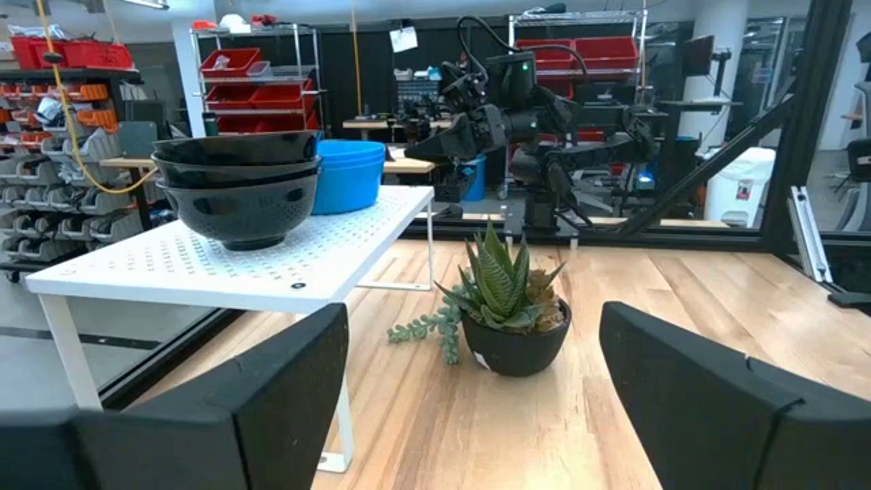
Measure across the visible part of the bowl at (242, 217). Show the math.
Actual size ~ 9.1 cm
Edge pixels: (180, 217), (311, 207)
Size in pixels = sqrt((311 - 180)**2 + (217 - 207)**2) = 131 px
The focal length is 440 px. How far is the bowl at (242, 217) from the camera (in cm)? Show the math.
Distance from the camera = focal length * actual size / size in pixels = 440 * 9.1 / 131 = 30.6 cm
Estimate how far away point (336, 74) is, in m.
4.58
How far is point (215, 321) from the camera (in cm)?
53.6
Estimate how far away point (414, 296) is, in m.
0.58
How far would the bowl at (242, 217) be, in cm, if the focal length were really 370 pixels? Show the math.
Distance from the camera = focal length * actual size / size in pixels = 370 * 9.1 / 131 = 25.7 cm
